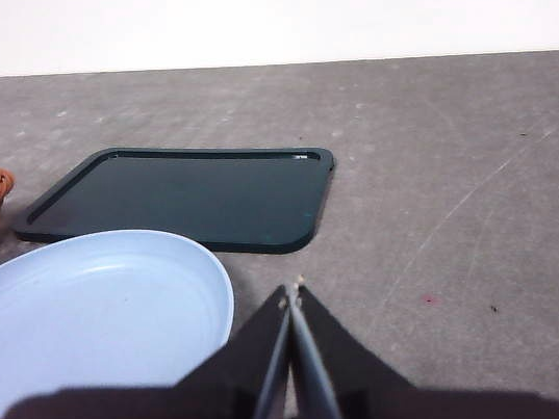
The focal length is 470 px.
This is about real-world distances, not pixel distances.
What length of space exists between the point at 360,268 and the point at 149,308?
147mm

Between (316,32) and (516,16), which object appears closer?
(516,16)

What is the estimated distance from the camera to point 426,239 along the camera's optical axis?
0.343 m

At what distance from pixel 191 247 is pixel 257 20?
53.7 cm

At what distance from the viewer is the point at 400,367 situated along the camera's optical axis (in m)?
0.254

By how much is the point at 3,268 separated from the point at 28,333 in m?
0.053

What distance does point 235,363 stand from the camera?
87 mm

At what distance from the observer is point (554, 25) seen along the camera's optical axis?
0.656 m

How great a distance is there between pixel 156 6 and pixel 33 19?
24.2 centimetres

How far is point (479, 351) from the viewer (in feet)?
0.839

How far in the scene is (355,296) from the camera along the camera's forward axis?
30.4 centimetres

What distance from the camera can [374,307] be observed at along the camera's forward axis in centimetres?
29.3

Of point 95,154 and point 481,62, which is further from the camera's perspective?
point 481,62

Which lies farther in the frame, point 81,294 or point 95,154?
point 95,154

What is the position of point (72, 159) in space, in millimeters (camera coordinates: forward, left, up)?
(548, 238, 58)

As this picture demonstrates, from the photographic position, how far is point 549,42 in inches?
26.33

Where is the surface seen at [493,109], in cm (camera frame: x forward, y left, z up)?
(52.2, -24.0, 11.2)

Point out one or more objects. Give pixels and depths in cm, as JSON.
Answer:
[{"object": "flat black tray", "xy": [191, 195], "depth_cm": 43.0}, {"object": "light blue plate", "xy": [76, 312], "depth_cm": 32.8}]
